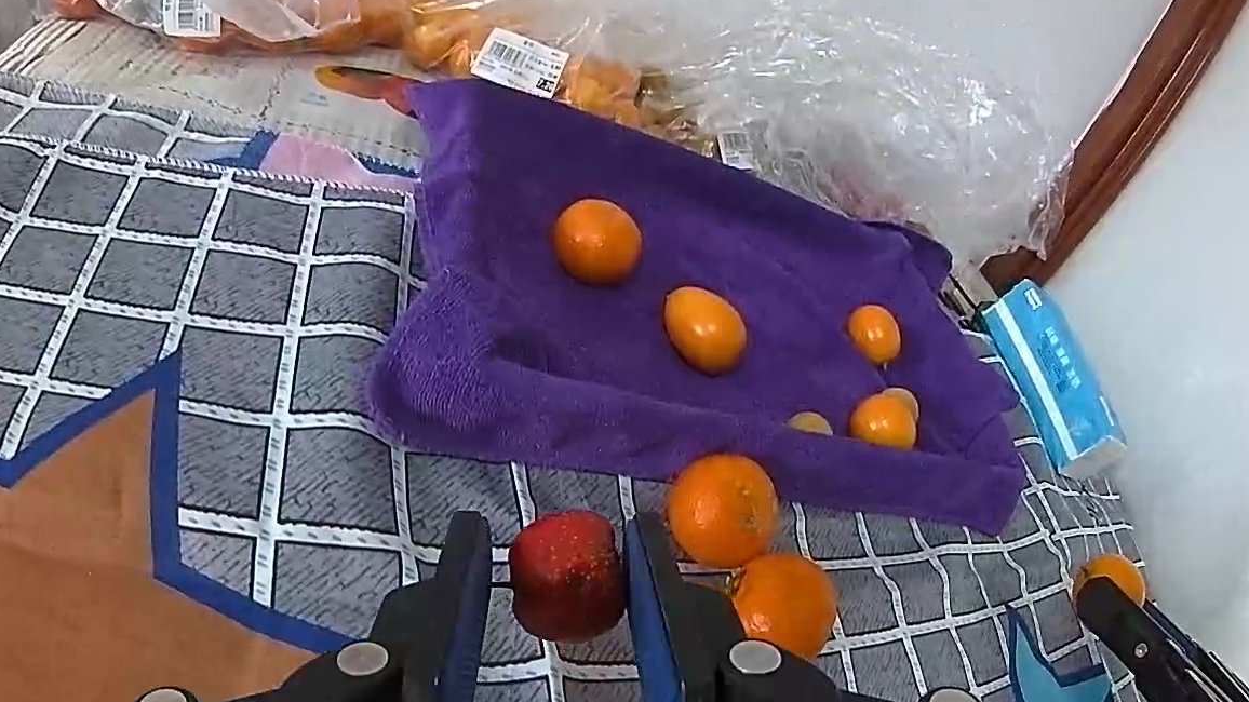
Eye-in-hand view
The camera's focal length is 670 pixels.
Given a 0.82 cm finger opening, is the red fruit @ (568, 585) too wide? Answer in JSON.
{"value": true}
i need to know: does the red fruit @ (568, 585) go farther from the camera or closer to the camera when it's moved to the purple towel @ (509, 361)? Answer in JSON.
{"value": "farther"}
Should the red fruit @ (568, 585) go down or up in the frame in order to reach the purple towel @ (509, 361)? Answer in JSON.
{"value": "up"}
